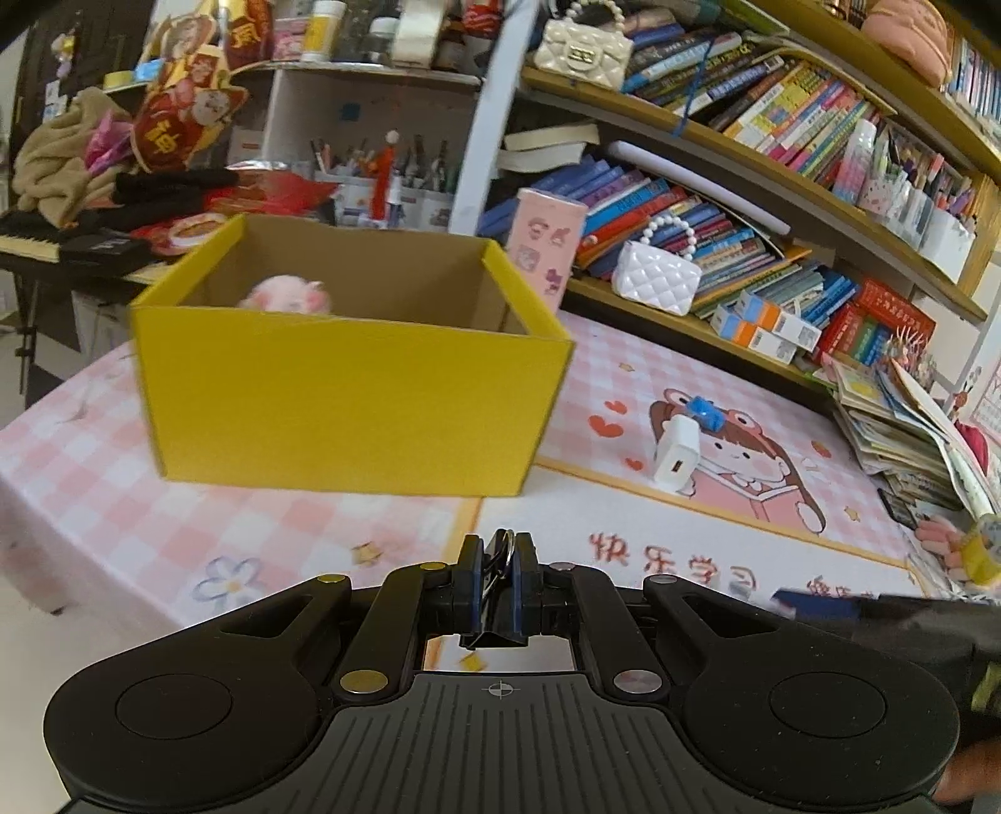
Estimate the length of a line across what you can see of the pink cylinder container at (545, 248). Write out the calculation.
Real span: about 8.1 cm
Opposite edges: (507, 240), (574, 259)
Span in the image = sqrt((574 - 507)^2 + (259 - 240)^2) = 70 px
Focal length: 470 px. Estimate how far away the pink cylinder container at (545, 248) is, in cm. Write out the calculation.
Depth = focal length * real span / span in the image = 470 * 8.1 / 70 = 54.4 cm
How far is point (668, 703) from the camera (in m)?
0.055
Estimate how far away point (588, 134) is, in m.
0.577
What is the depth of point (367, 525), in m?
0.260
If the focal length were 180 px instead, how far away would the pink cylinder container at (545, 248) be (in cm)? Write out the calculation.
Depth = focal length * real span / span in the image = 180 * 8.1 / 70 = 20.8 cm
